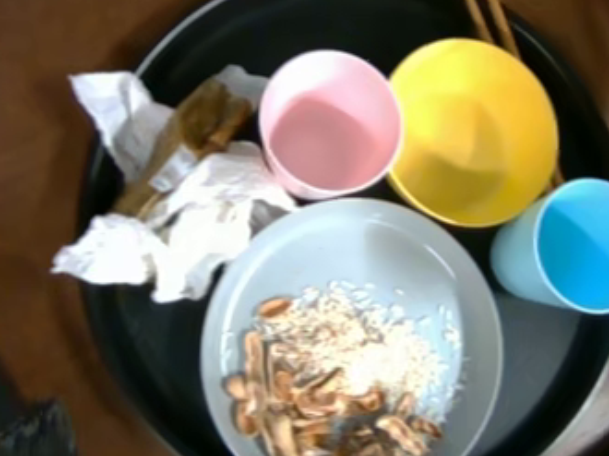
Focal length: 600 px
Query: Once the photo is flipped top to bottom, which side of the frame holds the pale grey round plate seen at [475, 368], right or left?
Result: Right
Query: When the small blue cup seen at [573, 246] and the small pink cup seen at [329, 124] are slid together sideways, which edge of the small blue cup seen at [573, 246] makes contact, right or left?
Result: Left
